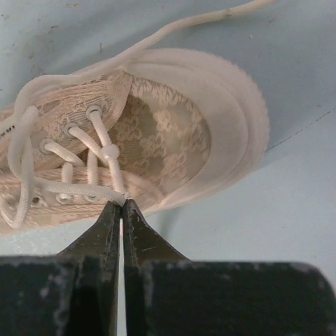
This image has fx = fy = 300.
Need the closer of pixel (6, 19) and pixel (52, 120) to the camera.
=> Pixel (52, 120)
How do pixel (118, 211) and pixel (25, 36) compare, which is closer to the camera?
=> Pixel (118, 211)
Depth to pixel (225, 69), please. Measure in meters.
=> 0.164 m
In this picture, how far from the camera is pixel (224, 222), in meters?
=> 0.218 m
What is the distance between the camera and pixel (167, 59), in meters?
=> 0.158 m
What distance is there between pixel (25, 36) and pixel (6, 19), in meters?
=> 0.020 m
